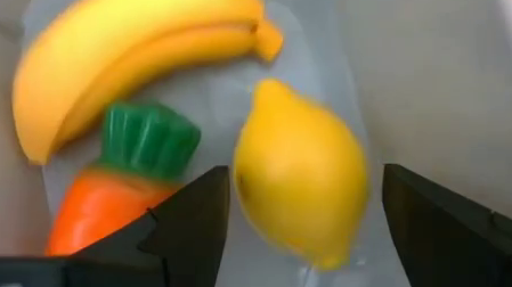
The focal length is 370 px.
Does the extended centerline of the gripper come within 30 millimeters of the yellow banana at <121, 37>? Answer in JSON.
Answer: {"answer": false}
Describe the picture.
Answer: Black gripper fingers reach toward a yellow lemon, with a banana and an orange carrot with a green top nearby on a grey surface.
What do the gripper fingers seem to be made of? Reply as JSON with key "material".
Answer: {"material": "plastic"}
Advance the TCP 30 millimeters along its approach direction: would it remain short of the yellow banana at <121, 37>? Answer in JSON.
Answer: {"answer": false}
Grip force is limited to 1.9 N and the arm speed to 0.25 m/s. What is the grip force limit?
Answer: 1.9 N
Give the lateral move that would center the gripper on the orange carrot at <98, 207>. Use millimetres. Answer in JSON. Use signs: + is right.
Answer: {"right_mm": -56}
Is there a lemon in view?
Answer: Yes, there is a lemon in view.
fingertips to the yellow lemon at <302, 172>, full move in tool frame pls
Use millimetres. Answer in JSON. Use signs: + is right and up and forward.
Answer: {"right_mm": -2, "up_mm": 6, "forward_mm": -6}
